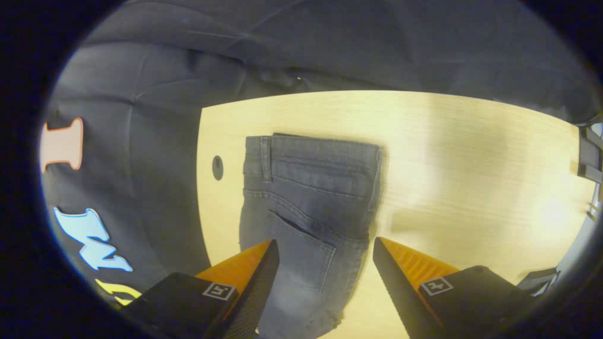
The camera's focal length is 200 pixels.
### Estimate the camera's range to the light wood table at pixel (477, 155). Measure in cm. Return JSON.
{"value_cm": 12.3}

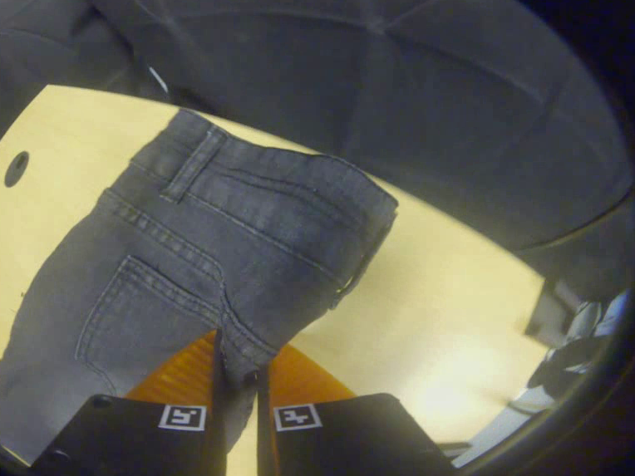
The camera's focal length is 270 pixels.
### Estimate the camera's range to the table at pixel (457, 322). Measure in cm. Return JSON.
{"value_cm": 16.8}

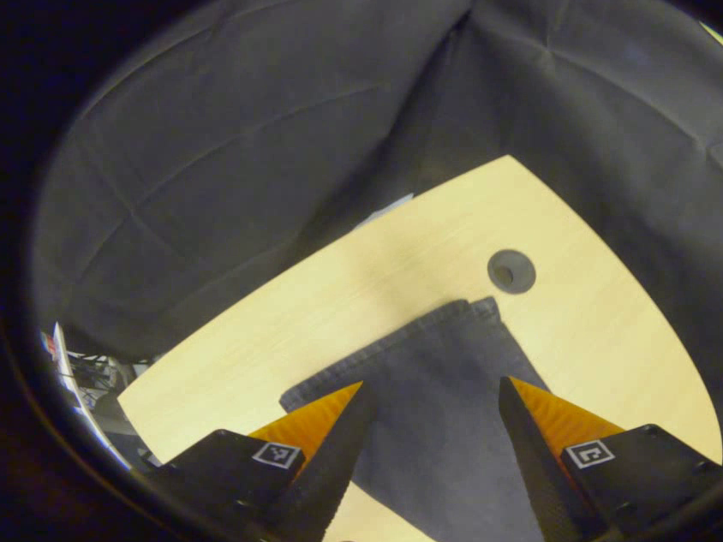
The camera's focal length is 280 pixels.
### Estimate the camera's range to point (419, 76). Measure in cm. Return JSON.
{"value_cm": 51.5}

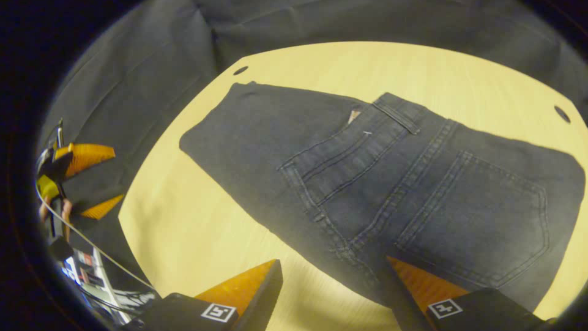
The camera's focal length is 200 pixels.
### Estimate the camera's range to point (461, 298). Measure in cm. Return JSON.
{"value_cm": 4.9}

